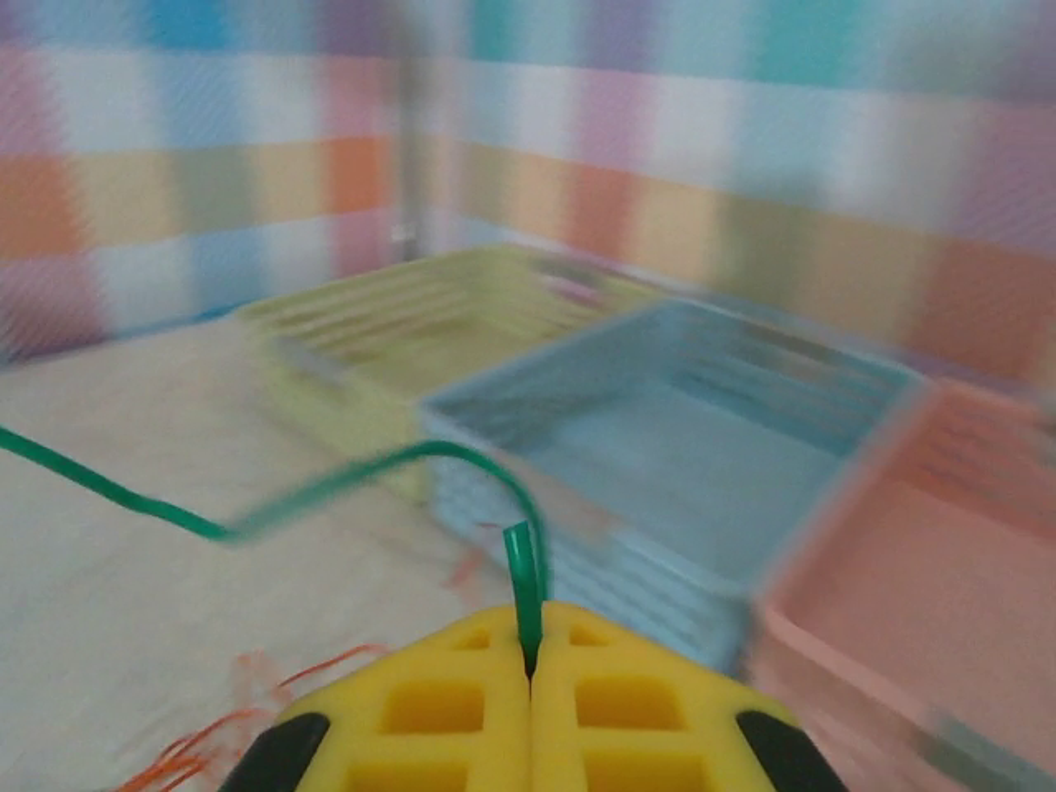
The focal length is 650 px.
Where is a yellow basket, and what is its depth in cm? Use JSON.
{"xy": [449, 330], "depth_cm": 66.0}
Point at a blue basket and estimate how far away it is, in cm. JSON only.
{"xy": [677, 436], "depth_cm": 50.5}
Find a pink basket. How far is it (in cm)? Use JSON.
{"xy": [908, 636], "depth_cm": 33.8}
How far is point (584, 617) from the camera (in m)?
0.09
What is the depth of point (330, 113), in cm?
74.8
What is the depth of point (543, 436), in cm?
47.5
